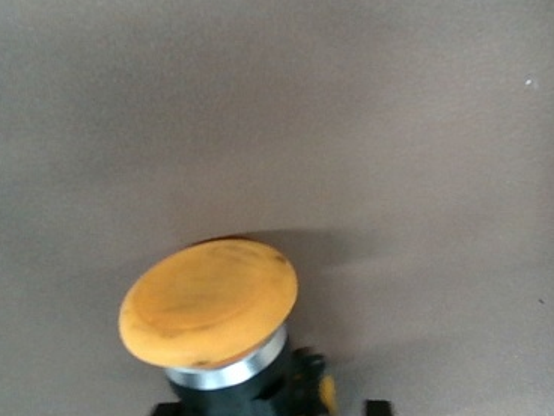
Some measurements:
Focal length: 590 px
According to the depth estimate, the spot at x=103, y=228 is 14.3 cm from the camera.
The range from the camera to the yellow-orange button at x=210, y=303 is 12.5 cm.
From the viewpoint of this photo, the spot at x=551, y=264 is 14.8 cm away.
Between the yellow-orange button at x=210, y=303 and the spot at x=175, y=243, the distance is 2.6 cm.
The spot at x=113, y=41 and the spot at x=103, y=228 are 4.5 cm apart.
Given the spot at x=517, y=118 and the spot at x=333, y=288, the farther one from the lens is the spot at x=333, y=288.
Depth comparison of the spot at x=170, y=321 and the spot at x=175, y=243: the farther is the spot at x=175, y=243.
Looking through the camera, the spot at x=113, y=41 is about 12.4 cm away.
